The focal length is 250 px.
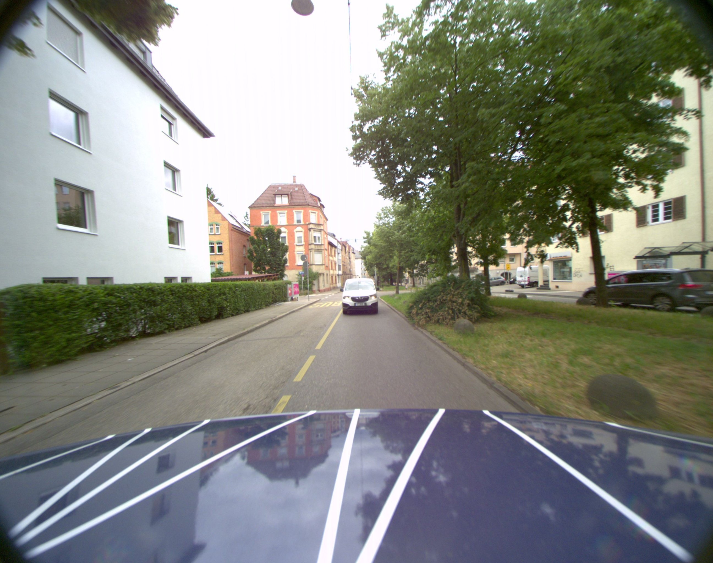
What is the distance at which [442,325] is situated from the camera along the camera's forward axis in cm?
773

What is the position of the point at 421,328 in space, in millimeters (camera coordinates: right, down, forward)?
(1898, 1306, 7472)

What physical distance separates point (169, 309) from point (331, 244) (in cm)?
4689

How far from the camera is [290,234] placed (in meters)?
39.1

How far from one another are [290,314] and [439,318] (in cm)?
909

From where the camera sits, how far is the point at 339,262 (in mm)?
62325

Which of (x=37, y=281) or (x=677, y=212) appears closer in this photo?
(x=37, y=281)

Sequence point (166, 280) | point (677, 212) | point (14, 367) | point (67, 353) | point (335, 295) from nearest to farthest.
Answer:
point (14, 367)
point (67, 353)
point (166, 280)
point (677, 212)
point (335, 295)

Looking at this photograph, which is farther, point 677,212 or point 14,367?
point 677,212

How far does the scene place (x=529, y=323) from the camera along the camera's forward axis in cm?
712

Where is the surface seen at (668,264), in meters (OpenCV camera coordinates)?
(16.80, -1.09, 13.52)

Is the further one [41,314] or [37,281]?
[37,281]

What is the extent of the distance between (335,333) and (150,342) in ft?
18.6

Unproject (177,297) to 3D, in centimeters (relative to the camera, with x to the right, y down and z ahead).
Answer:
(-632, 47, 875)

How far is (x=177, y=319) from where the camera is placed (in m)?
8.69

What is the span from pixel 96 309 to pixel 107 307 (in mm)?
246

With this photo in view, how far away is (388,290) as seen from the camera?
36.0 m

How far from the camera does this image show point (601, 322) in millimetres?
6864

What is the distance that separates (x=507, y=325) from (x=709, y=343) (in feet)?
11.1

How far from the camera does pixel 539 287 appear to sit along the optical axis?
84.5 ft

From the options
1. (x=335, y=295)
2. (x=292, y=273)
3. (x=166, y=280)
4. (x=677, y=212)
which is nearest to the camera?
(x=166, y=280)

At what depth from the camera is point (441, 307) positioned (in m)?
8.23

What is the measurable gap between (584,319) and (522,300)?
17.0 feet
